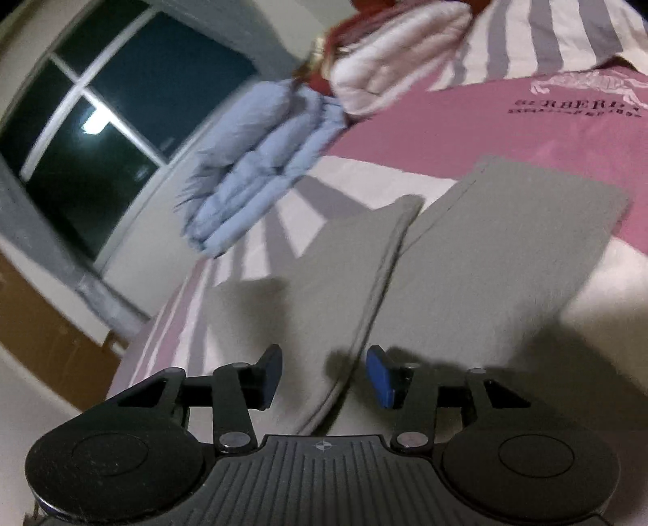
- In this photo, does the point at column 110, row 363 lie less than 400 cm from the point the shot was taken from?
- Yep
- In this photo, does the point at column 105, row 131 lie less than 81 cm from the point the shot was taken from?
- Nope
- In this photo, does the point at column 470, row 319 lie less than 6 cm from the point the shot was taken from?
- Nope
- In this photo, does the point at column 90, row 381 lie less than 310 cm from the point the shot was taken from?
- Yep
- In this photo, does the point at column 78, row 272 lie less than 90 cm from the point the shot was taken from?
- Nope
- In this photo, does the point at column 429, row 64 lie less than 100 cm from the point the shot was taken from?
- Yep
